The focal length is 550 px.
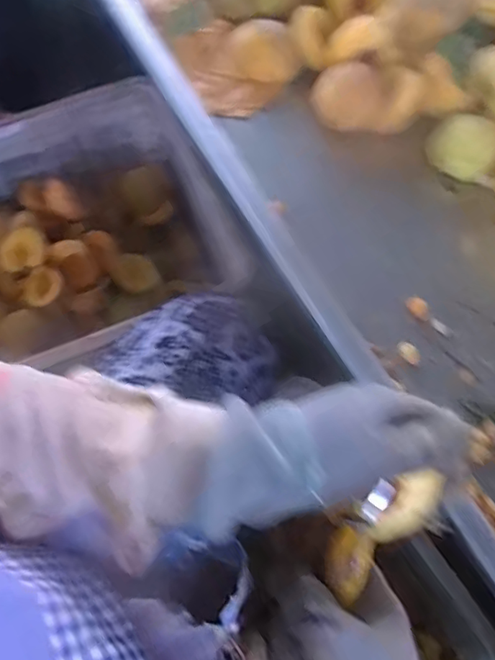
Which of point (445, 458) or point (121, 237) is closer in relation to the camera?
point (445, 458)

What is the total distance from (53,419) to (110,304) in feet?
1.73

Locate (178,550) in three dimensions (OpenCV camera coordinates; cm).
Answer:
(-5.7, 18.2, 44.7)

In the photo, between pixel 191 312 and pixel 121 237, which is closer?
pixel 191 312

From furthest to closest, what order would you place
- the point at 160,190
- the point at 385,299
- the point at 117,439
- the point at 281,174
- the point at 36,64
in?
the point at 36,64 > the point at 160,190 > the point at 281,174 > the point at 385,299 > the point at 117,439

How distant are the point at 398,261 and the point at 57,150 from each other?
559 mm

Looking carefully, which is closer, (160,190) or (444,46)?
(444,46)

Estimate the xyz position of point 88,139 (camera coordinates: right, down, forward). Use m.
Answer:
(-0.231, -0.275, 0.829)

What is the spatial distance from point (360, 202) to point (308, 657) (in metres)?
0.41

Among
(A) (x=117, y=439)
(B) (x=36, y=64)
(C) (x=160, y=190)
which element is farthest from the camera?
(B) (x=36, y=64)

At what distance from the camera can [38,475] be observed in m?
0.27

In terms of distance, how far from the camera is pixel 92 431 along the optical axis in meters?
0.27

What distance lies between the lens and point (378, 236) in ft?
1.73

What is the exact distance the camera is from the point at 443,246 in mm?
523

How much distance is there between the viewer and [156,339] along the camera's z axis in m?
0.50

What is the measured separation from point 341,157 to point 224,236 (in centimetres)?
18.2

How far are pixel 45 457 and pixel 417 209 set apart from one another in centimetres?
42.1

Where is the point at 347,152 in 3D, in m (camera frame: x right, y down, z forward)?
(0.101, -0.177, 0.567)

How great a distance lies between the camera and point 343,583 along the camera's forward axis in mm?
275

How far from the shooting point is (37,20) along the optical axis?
109.6cm

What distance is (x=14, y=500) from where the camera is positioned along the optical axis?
27.2 cm

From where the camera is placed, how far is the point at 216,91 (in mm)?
593

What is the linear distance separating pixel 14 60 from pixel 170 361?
3.126 feet
